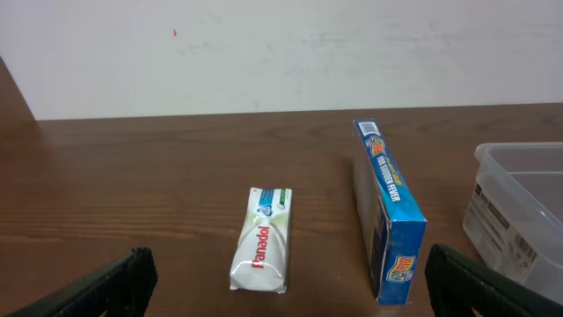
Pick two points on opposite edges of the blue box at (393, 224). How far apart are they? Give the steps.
True size ~ 17.5 cm
Opposite edges: (374, 119), (407, 299)
Apparent size = sqrt((407 - 374)**2 + (299 - 119)**2) = 183 px
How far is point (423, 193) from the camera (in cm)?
36.5
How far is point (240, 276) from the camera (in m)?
0.256
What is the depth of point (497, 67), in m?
0.569
